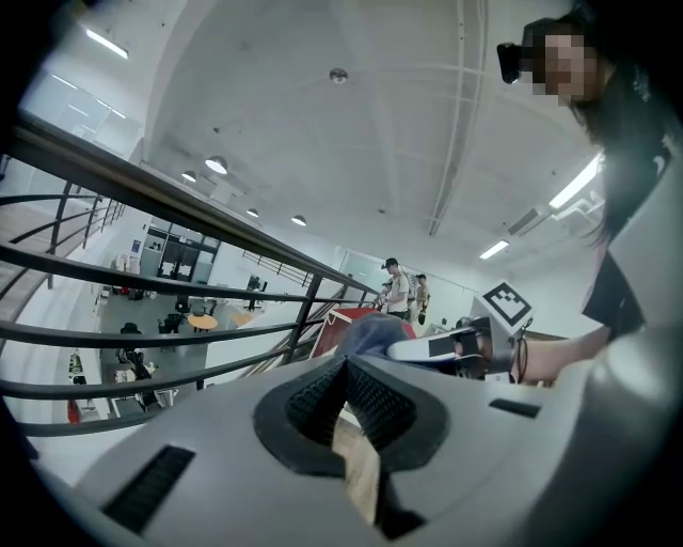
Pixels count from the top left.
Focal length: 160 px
Estimate how far the spot at column 413, row 191 lies from the spot at column 336, row 171 in the physical scene. In centimeters, please. No need to be exact. Leave out the unit.
218
In this photo, does the spot at column 466, row 198 lie less than 700 cm from the point the shot was taken from? Write 1 for yes and 0 for no.
1
What is the direct line distance between the spot at column 455, row 144 and the spot at column 397, row 136? In centimeters, please. No need to be exact. Leave out the unit.
110
Compute the norm of the vector from the spot at column 466, row 198 to the spot at column 243, row 281. In centimeters, please. No need to be exact. Leave out the unit.
1064
is the spot at column 243, row 281 nearer to camera compared to the spot at column 397, row 136
Write 1 for yes and 0 for no.
0
Range to the spot at column 413, row 191? In centimeters, please. No need to be exact. Leave out the unit.
385
what depth is the spot at column 311, row 125 at
In centimeters, please. No need to be exact. Leave out the unit.
272
